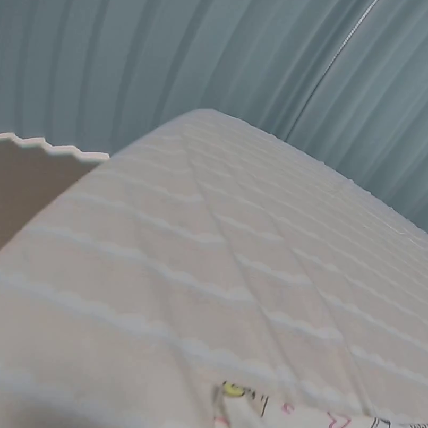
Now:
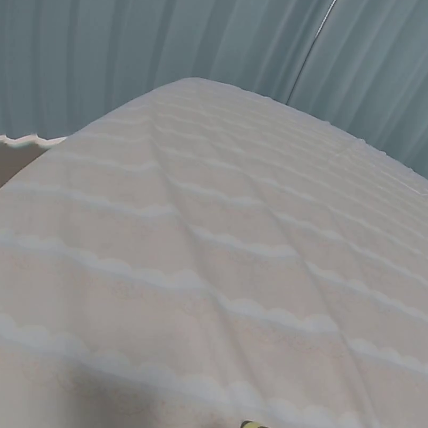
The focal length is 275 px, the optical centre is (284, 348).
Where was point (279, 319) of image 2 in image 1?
[302, 328]
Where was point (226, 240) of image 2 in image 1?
[261, 267]
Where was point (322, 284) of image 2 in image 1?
[328, 306]
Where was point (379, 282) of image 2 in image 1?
[367, 307]
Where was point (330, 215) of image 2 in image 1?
[330, 251]
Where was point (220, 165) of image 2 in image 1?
[246, 202]
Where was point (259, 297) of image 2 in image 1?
[288, 311]
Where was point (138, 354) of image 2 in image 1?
[214, 343]
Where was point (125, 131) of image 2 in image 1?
[164, 160]
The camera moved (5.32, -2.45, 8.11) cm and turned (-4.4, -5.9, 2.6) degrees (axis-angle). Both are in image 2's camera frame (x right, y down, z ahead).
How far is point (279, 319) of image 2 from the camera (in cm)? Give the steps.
Match in image 1: (302, 328)
Lens distortion: small
With the camera's turn undone = (302, 328) rotated by (4.4, 5.9, -2.6) degrees = (330, 305)
Parallax in x = 330 - 279 = 51 px
Pixels from centre = 330 - 284 = 46 px
Depth = (focal length * move right - pixels from centre * move ahead) / parallax = (275 * 5.32 - 46 * 8.11) / 51 = (1463 - 373.06) / 51 = 1089.94 / 51 = 21.4 cm
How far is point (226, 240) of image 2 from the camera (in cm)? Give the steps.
Match in image 1: (261, 267)
Lens distortion: too large to triangulate
Depth by eye ≈ 24.1 cm
